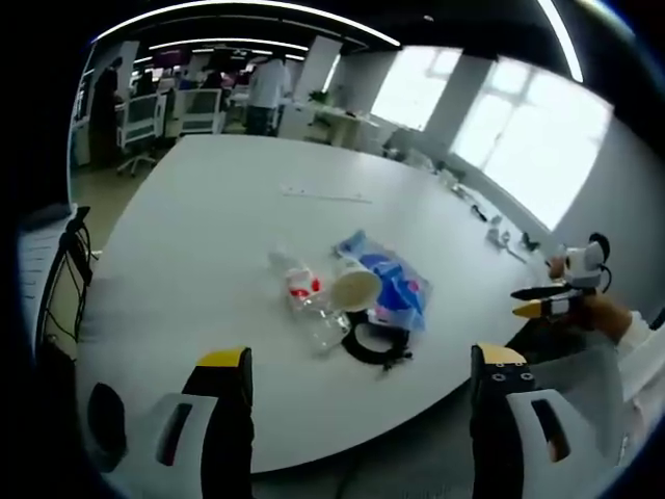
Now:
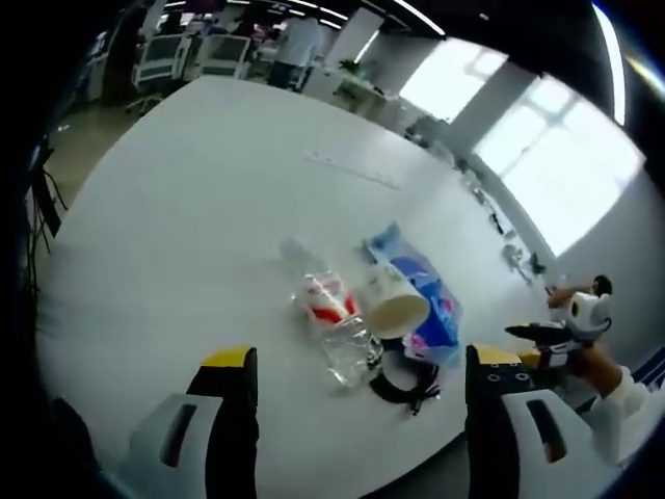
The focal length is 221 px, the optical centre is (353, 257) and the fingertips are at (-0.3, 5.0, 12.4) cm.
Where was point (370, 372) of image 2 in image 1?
[344, 339]
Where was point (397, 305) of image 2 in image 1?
[349, 280]
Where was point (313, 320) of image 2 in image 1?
[293, 304]
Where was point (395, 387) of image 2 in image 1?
[369, 350]
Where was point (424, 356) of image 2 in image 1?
[387, 321]
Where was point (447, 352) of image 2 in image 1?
[408, 315]
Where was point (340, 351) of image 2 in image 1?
[317, 326]
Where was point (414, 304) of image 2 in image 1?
[363, 278]
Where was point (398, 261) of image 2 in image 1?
[366, 257]
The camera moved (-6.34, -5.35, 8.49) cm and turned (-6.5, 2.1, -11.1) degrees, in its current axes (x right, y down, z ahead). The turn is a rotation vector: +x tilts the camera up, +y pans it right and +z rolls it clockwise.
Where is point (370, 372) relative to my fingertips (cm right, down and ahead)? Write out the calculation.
Same point in image 1: (344, 339)
Lens distortion: too large to triangulate
Depth by eye ≈ 23.1 cm
Right of the camera ≈ 1.9 cm
Down from the camera ≈ 13.4 cm
Offset = (right, down, depth) - fingertips = (1.9, 13.4, 23.1) - (-0.3, 5.0, 12.4) = (2.2, 8.4, 10.7) cm
Would closing now pinch that exact spot? no
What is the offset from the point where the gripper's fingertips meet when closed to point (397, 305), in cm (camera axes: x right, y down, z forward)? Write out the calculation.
Same point in image 1: (349, 280)
Lens distortion: small
Corrected for the turn = (349, 280) rotated by (6.5, -2.1, 11.1) degrees = (339, 253)
Shift in x = 339 - 397 = -58 px
Pixels from centre = 339 - 353 = -14 px
Depth = (focal length · move right - pixels from centre · move ahead) / shift = (221 · (-6.34) - (-14) · 8.49) / (-58) = (-1401.14 - (-118.86)) / (-58) = -1282.28 / (-58) = 22.1 cm
Right of the camera = (x - centre x) · depth / focal length = (397 - 353) · 22.1 / 221 = 4.4 cm
Down from the camera = (y - centre y) · depth / focal length = (305 - 257) · 22.1 / 221 = 4.8 cm
Offset = (right, down, depth) - fingertips = (4.4, 4.8, 22.1) - (-0.3, 5.0, 12.4) = (4.7, -0.2, 9.7) cm
Would closing now pinch that exact spot? no
